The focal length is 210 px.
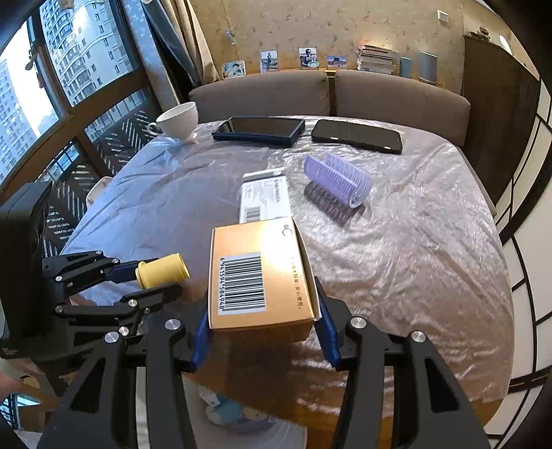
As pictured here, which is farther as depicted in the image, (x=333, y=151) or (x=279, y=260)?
(x=333, y=151)

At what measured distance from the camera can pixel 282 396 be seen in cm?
11.9

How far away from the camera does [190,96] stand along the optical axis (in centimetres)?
120.4

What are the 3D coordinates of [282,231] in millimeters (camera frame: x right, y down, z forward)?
(8, 0, 107)

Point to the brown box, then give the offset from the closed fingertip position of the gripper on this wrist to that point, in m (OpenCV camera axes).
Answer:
(258,273), offset (-0.004, -0.018, -0.034)

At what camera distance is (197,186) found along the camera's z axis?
0.921ft

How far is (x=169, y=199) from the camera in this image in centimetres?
27.8

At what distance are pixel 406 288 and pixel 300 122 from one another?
287 millimetres

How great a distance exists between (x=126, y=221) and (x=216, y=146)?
19.8cm

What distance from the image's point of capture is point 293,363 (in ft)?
0.439

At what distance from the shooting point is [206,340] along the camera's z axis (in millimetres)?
80

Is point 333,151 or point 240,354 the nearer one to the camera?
point 240,354

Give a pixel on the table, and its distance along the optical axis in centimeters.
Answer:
[431,248], 16.2 centimeters

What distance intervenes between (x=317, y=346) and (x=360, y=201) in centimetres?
14.1

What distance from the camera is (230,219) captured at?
231mm

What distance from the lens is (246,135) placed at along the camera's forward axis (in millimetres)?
324

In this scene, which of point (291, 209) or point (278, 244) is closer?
point (278, 244)

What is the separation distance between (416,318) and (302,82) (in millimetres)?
1284

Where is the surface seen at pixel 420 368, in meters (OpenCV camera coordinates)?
(0.052, 0.045, 0.046)
